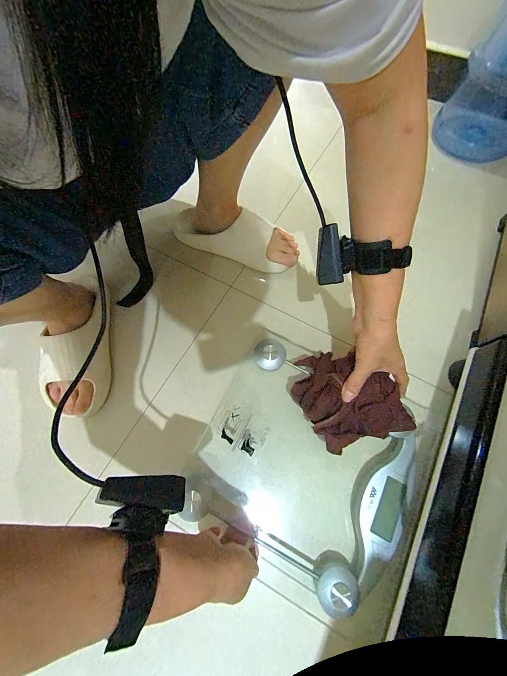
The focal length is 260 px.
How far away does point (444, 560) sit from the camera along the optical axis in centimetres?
29.7

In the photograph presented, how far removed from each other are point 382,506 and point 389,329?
24.3 cm

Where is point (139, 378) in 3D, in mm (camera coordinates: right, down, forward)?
(-201, 72, 466)

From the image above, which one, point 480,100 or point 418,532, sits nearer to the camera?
point 418,532

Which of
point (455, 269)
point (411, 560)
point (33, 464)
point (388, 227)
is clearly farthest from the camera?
point (455, 269)

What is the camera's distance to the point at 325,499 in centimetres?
39.3

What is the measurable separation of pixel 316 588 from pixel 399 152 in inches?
19.93

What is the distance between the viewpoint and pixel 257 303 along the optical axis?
20.11 inches

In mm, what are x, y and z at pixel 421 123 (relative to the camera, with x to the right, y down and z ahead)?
(146, -187, 230)

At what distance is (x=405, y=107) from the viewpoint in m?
0.226

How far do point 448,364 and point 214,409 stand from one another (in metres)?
0.417

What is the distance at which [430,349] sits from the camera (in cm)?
49.1

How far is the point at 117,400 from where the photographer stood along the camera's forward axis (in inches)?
17.86

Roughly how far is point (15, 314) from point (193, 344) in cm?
24.9

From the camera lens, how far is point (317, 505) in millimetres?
390

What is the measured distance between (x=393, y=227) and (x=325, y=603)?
445 millimetres

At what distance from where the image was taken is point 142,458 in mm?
408

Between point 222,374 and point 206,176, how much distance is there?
32.7 centimetres

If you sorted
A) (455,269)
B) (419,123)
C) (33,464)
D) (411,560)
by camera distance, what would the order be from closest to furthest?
(419,123), (411,560), (33,464), (455,269)

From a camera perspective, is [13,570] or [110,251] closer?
[13,570]

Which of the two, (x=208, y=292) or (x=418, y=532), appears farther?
(x=208, y=292)

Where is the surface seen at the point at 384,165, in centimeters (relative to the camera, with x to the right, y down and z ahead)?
(12.6, -16.5, 25.3)

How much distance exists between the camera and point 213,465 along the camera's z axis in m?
0.409
